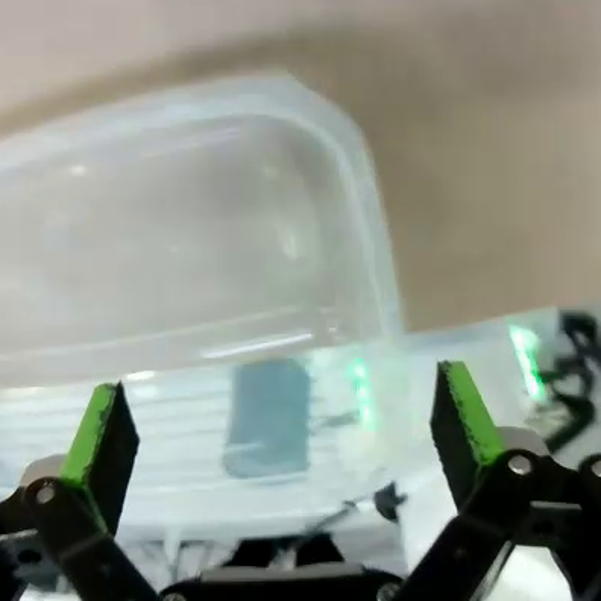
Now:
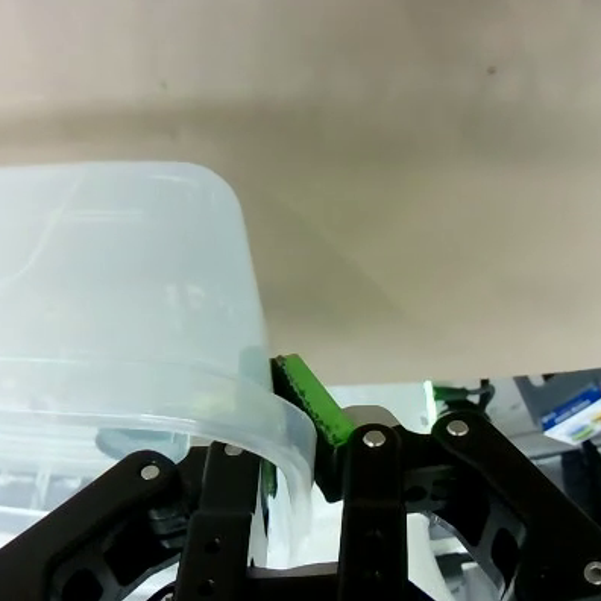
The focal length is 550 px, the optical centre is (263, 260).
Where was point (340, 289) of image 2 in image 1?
[416, 222]
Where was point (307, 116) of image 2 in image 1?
[359, 77]
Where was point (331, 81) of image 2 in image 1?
[369, 48]
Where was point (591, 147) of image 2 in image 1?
[568, 63]
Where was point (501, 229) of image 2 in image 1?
[525, 146]
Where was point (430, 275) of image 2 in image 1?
[482, 197]
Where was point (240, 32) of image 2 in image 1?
[304, 26]
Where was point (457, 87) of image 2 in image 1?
[454, 36]
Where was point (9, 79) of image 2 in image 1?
[154, 83]
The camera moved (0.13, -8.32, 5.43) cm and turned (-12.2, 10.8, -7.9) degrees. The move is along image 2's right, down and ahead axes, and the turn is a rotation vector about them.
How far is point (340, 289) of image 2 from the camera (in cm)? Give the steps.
Same point in image 1: (416, 222)
Lens distortion: small
Corrected for the turn = (416, 222) rotated by (12.2, -10.8, 7.9) degrees = (324, 119)
Disparity in y = 119 − 289 = -170 px
Pixels from centre = 119 − 260 = -141 px
Depth = (focal length × move down − pixels from centre × move ahead) / disparity = (550 × (-8.32) − (-141) × 5.43) / (-170) = (-4576 − (-765.63)) / (-170) = -3810.37 / (-170) = 22.4 cm
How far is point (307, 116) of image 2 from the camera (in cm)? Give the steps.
Same point in image 1: (359, 77)
Lens distortion: too large to triangulate
Estimated depth ≈ 16.4 cm
